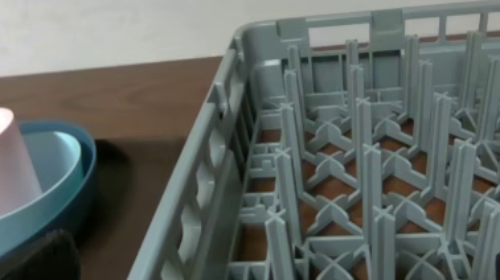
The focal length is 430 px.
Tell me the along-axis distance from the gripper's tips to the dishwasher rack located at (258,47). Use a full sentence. The dishwasher rack located at (258,47) lies ahead of the gripper tips, along the gripper axis, by 35.7cm.
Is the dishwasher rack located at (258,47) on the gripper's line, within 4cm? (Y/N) N
